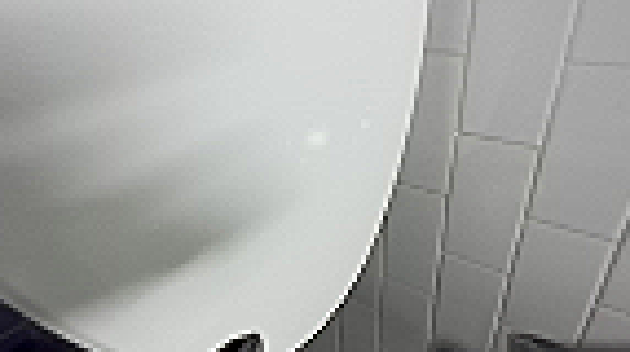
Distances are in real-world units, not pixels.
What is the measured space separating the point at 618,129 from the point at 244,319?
34.4 centimetres

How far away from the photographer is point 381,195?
38.9 cm

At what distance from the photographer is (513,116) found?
0.387 meters

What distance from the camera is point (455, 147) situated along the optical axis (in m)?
0.434

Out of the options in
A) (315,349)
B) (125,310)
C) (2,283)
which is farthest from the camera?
(315,349)

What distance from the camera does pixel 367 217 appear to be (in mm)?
380

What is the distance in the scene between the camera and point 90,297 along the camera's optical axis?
0.164m

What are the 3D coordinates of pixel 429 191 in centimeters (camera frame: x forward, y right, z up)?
(47.4, 13.7, -1.9)

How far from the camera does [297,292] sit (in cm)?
30.9

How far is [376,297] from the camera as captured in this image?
60.5cm

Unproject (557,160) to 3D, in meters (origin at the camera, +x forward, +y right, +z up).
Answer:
(0.378, 0.230, 0.014)

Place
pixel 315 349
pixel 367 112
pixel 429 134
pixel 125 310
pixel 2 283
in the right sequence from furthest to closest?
pixel 315 349
pixel 429 134
pixel 367 112
pixel 125 310
pixel 2 283

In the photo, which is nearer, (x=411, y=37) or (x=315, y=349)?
(x=411, y=37)

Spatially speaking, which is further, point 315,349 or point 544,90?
point 315,349

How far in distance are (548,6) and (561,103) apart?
0.083m

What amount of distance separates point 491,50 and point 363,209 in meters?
0.190

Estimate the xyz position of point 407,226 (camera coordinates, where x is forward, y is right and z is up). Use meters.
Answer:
(0.513, 0.120, -0.066)

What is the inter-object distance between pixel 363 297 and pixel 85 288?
516 millimetres

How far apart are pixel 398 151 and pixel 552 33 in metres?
0.162

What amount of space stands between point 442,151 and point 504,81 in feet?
0.316

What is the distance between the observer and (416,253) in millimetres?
523

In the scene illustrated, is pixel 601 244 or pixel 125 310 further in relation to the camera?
pixel 601 244

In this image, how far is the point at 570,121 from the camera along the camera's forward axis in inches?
14.15
